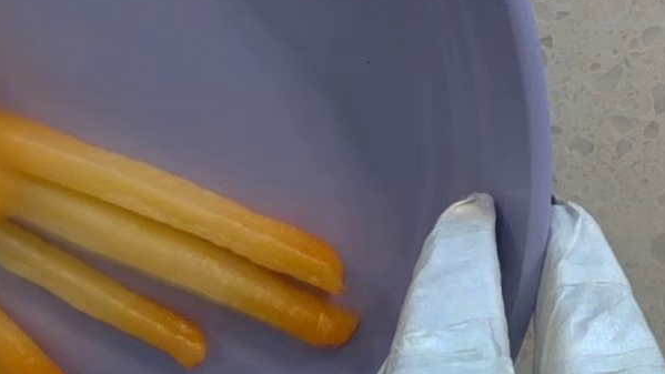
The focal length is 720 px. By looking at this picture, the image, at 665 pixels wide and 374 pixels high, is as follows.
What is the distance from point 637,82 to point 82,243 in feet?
0.39

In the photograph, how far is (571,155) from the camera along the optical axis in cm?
12.8

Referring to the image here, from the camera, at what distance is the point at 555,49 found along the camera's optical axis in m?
0.12

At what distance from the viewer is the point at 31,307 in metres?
0.18

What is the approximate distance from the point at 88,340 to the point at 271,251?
0.06 meters

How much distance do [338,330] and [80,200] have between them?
61 millimetres

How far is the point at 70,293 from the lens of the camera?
168mm

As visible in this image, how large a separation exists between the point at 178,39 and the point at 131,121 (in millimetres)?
20

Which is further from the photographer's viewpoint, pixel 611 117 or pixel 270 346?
pixel 270 346

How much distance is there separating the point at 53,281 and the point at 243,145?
0.179 feet

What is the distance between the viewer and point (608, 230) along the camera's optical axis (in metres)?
0.13

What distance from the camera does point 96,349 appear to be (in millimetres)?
178

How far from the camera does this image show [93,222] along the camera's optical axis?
161 mm

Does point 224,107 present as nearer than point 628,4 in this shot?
No

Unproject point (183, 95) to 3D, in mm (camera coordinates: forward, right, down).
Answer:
(152, -29, -18)

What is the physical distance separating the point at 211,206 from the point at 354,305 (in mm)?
37

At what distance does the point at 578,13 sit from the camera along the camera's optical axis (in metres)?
0.12

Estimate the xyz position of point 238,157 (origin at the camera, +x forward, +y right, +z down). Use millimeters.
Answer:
(154, -19, -6)

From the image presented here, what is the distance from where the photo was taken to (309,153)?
151 mm

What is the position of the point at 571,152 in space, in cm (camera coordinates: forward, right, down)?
(12.7, 4.4, -0.6)
